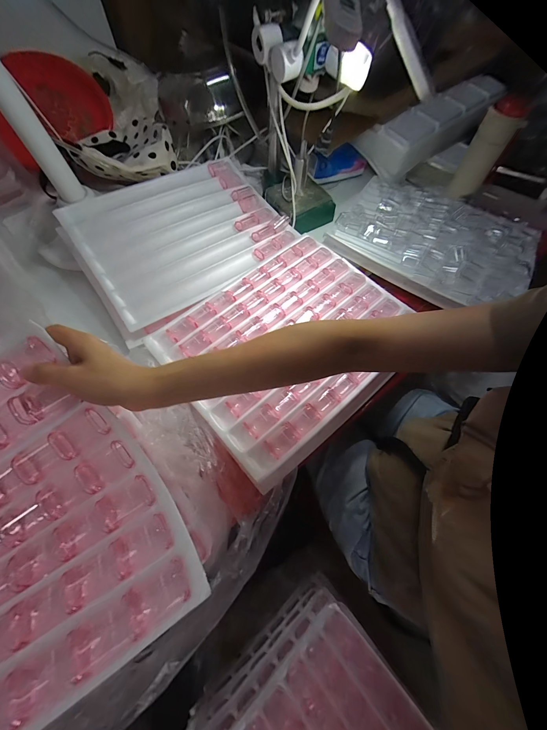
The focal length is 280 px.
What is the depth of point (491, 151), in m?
0.55
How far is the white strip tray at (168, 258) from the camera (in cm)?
57.5
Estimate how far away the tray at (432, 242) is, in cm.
59.0
